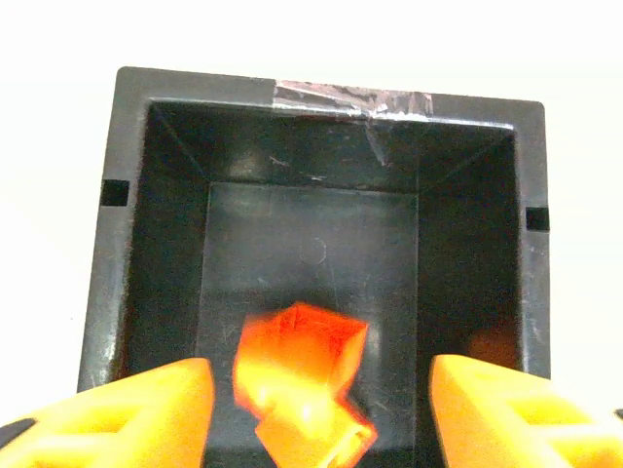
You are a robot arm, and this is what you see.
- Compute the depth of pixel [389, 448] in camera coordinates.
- I'd estimate 16.4cm.
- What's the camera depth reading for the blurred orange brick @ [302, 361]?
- Approximately 12.9cm.
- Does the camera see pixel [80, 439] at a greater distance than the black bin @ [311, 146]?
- No
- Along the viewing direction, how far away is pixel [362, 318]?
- 17.0cm.
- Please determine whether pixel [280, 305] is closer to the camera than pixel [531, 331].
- No
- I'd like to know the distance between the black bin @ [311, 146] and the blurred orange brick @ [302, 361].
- That's roughly 7.2cm.
